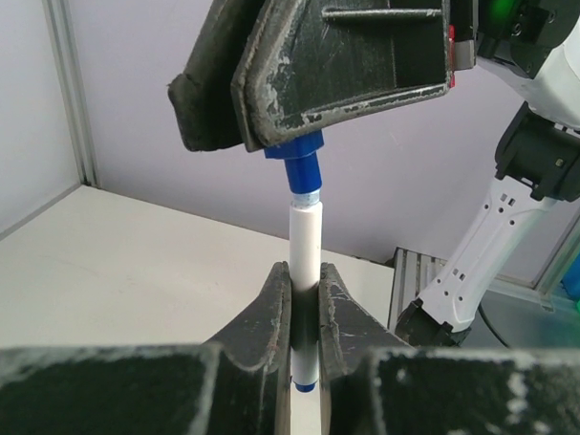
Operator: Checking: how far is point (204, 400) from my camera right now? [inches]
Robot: The depth is 1.3 inches.
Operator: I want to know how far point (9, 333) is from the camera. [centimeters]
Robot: 61.2 centimeters from the camera.
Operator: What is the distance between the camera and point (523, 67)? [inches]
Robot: I'd say 9.5 inches.
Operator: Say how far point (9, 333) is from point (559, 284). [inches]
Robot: About 38.8 inches, straight-line.
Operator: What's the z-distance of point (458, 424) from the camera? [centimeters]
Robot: Looks like 3.0 centimeters.
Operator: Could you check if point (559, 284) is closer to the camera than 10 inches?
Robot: Nope.
